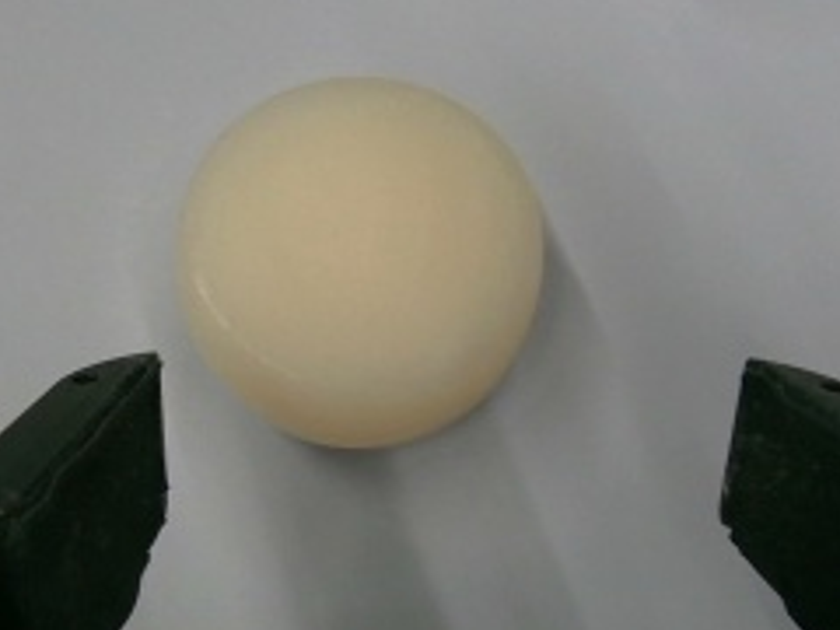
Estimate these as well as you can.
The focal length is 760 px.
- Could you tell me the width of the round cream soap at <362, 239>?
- I'd put it at 6.4 cm.
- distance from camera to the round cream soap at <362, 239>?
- Approximately 13.0 cm.
